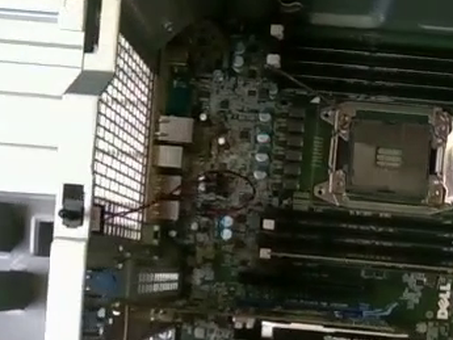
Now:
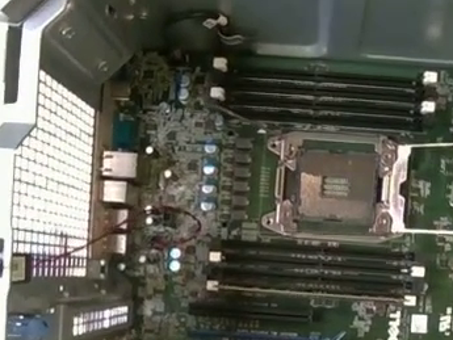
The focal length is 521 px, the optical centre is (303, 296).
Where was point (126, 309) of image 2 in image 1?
[177, 276]
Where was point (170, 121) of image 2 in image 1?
[223, 89]
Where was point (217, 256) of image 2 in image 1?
[270, 224]
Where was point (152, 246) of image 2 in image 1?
[205, 213]
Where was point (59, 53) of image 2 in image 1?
[130, 8]
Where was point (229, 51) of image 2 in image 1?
[285, 20]
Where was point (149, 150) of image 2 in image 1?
[202, 117]
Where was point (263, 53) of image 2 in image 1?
[318, 22]
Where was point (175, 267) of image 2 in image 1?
[226, 235]
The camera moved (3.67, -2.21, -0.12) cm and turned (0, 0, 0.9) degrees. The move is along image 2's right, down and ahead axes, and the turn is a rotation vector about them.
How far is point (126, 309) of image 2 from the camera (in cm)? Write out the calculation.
In image 1: (177, 276)
Lens distortion: small
Corrected for the turn = (177, 276) rotated by (0, 0, -0.9) degrees = (177, 278)
Disparity in x = 177 - 126 = 51 px
Pixels from centre = 177 - 303 = -126 px
Depth = (focal length × move right - pixels from centre × move ahead) / disparity = (521 × 3.67 - (-126) × (-0.12)) / 51 = (1912.07 - 15.12) / 51 = 1896.95 / 51 = 37.2 cm
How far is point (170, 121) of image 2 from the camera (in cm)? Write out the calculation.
In image 1: (223, 89)
Lens distortion: small
Corrected for the turn = (223, 89) rotated by (0, 0, -0.9) degrees = (220, 90)
Disparity in x = 220 - 170 = 50 px
Pixels from centre = 220 - 303 = -83 px
Depth = (focal length × move right - pixels from centre × move ahead) / disparity = (521 × 3.67 - (-83) × (-0.12)) / 50 = (1912.07 - 9.96) / 50 = 1902.11 / 50 = 38.0 cm
